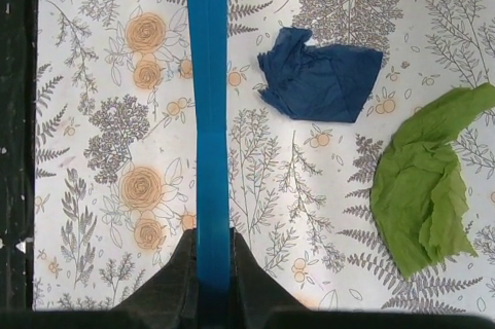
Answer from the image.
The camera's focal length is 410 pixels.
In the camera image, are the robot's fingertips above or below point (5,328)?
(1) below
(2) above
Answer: (2) above
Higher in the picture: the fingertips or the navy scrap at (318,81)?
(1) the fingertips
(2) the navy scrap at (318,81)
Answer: (2) the navy scrap at (318,81)
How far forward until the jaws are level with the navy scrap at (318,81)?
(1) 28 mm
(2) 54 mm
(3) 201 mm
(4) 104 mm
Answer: (3) 201 mm
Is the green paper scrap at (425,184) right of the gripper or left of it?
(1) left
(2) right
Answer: (2) right
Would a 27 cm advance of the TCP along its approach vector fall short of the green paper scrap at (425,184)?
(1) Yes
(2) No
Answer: (2) No
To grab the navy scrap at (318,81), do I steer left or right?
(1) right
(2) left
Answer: (1) right
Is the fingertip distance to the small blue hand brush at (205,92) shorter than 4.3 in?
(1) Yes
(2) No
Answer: (1) Yes
